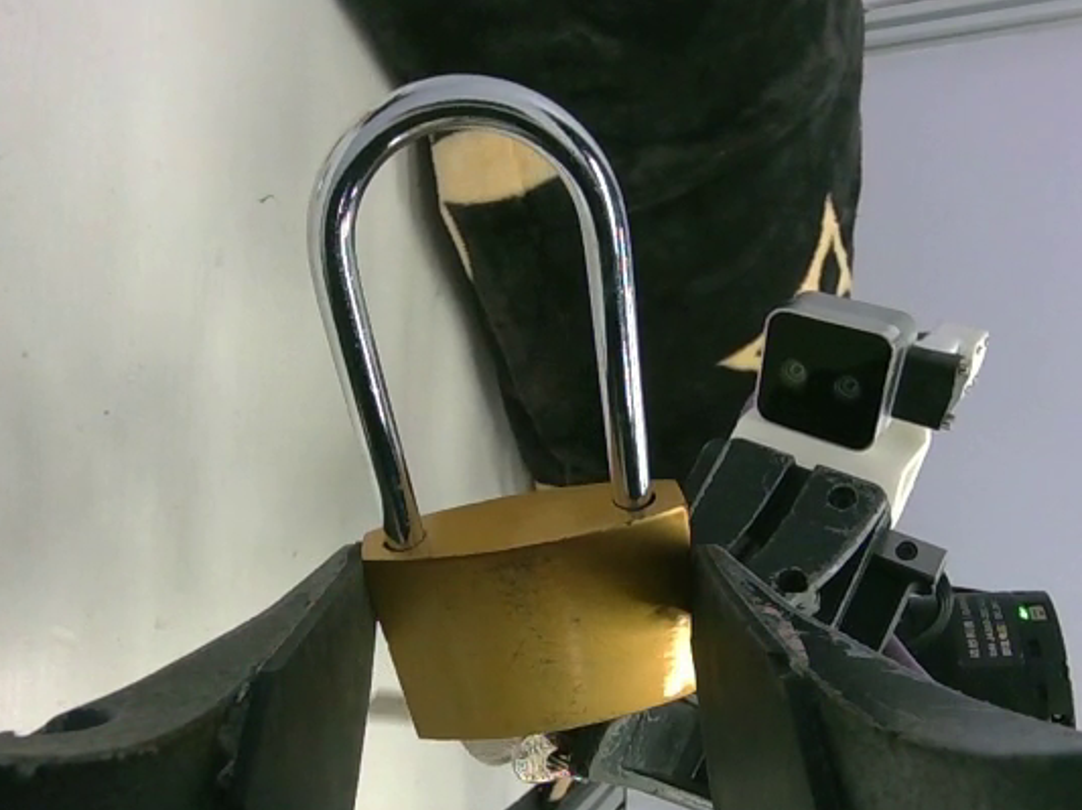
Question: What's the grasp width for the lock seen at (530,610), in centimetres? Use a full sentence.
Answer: The real-world width of the lock seen at (530,610) is close to 4 cm.

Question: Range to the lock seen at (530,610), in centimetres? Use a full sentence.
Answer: The distance between the camera and the lock seen at (530,610) comes out to 14 cm.

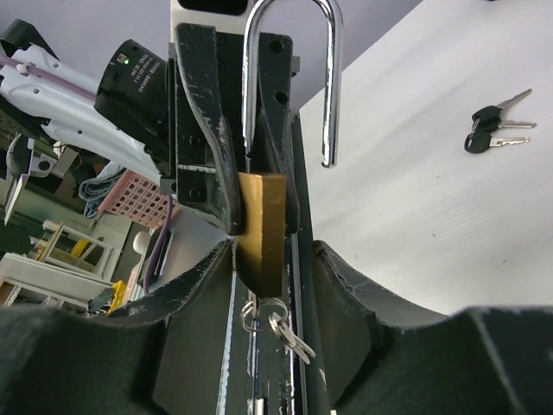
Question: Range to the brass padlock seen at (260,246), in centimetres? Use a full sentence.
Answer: The distance between the camera and the brass padlock seen at (260,246) comes out to 12 cm.

